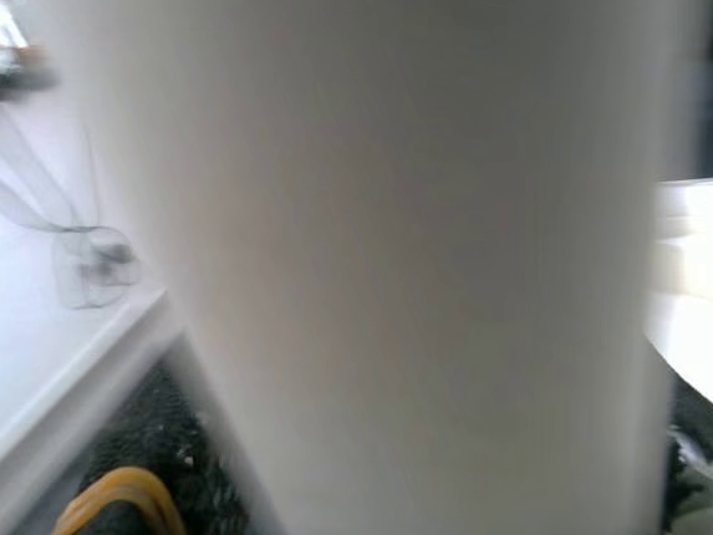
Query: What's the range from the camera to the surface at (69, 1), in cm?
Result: It's about 4.5cm away.
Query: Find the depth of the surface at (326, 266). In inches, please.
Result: Roughly 2.0in.
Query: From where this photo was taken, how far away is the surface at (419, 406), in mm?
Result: 59mm, roughly.
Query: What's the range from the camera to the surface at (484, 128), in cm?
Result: The camera is 4.3cm from the surface at (484, 128).
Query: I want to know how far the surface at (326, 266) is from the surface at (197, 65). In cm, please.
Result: approx 2.2cm
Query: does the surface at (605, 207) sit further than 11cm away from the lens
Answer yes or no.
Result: no
